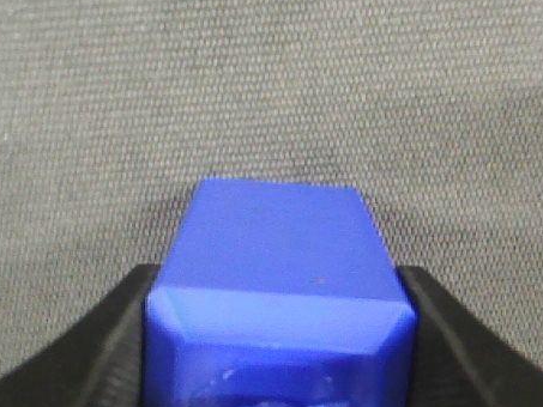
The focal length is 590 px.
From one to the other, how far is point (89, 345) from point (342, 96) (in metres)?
0.10

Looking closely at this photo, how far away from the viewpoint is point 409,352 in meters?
0.11

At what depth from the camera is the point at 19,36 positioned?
0.16 meters

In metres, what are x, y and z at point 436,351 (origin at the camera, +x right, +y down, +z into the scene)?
(0.026, 0.023, 0.095)

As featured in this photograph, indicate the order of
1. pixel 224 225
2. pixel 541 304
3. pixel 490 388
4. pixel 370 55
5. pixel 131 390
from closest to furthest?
1. pixel 490 388
2. pixel 131 390
3. pixel 224 225
4. pixel 370 55
5. pixel 541 304

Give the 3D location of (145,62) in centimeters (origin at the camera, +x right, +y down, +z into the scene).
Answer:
(-3.4, -3.8, 15.9)

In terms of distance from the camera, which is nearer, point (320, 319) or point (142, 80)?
point (320, 319)

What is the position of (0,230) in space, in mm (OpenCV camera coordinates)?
(-77, 8, 173)

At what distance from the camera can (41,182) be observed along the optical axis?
0.17 metres

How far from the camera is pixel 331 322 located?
0.10 metres

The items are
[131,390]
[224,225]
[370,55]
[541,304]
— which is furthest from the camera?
[541,304]

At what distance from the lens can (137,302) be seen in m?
0.10

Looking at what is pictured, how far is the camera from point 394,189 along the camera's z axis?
17.0 cm

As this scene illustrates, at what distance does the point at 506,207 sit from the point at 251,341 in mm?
105

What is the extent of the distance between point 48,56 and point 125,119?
2.6 cm

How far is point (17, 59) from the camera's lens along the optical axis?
15.9 cm

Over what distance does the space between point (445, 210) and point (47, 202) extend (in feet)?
0.37

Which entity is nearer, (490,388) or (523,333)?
(490,388)

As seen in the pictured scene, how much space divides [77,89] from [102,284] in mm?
58

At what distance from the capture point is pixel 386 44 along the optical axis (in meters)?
0.16

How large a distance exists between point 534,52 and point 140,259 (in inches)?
4.92

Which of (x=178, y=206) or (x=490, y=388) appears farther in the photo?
(x=178, y=206)

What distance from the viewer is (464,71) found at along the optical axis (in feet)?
0.53
